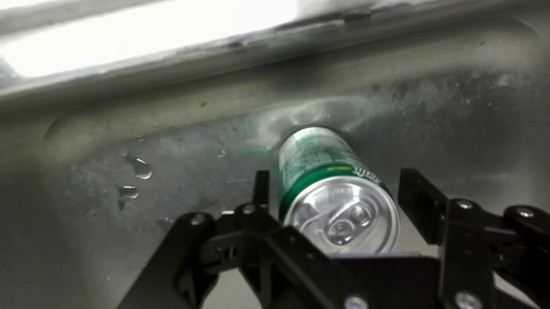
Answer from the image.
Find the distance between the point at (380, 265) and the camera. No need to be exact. 0.09 m
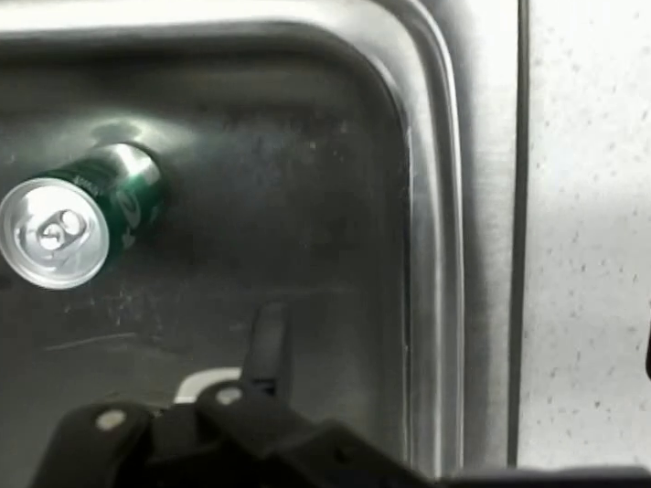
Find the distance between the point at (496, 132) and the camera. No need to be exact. 0.28 m
